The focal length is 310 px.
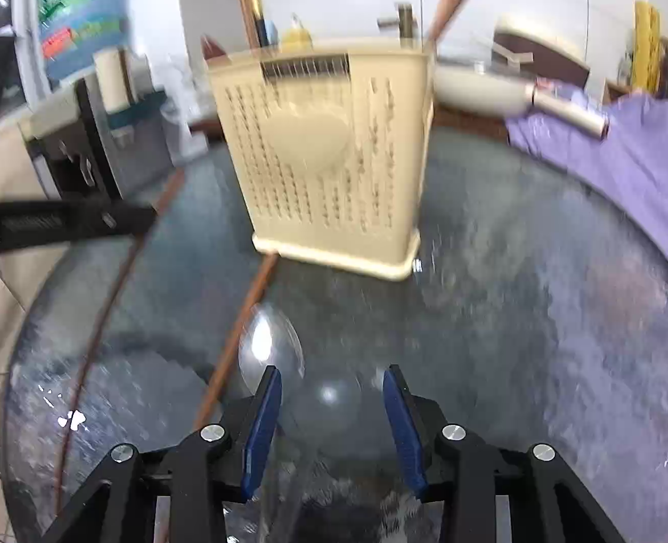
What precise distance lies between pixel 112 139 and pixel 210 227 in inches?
25.41

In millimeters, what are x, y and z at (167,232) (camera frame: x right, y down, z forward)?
(-183, -46, 310)

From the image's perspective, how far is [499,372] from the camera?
16.5cm

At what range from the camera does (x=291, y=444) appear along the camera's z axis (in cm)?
14.4

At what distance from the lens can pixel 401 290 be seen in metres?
0.22

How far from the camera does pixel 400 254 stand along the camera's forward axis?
0.22 m

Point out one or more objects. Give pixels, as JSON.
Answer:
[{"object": "metal spoon", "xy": [270, 351]}]

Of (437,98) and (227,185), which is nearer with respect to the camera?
(227,185)

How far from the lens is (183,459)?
2.31 inches

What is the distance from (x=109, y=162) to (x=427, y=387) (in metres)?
0.90

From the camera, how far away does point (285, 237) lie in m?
0.25

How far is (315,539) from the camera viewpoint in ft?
0.35

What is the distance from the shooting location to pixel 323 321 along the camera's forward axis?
0.20 meters

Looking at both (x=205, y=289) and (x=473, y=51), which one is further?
(x=473, y=51)

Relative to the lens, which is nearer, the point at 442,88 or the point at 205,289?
the point at 205,289

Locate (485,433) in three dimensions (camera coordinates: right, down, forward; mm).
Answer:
(82, 85, 138)

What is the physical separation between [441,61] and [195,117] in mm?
646

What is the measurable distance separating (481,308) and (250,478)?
0.19 metres
